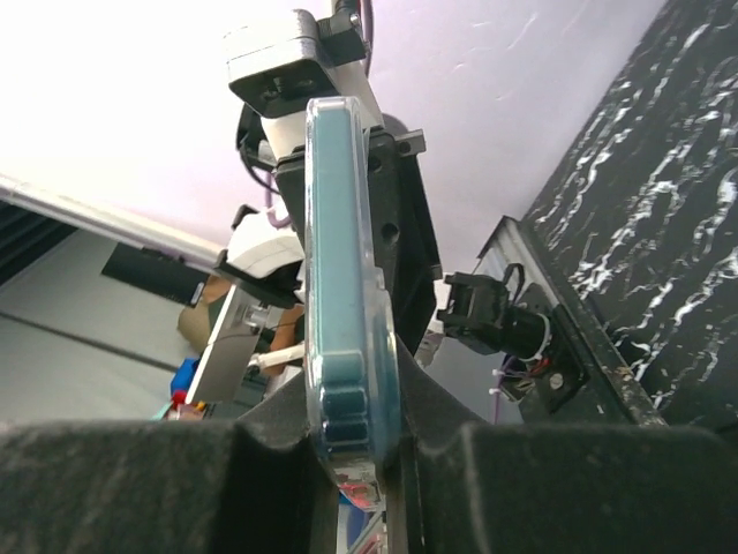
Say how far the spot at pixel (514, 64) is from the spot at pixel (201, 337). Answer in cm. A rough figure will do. 294 cm
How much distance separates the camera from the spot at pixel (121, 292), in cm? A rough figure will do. 339 cm
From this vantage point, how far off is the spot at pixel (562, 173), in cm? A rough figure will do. 70 cm
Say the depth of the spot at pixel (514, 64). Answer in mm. 688 mm
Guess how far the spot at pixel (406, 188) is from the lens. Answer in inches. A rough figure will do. 9 in
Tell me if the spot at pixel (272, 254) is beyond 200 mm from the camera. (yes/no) yes
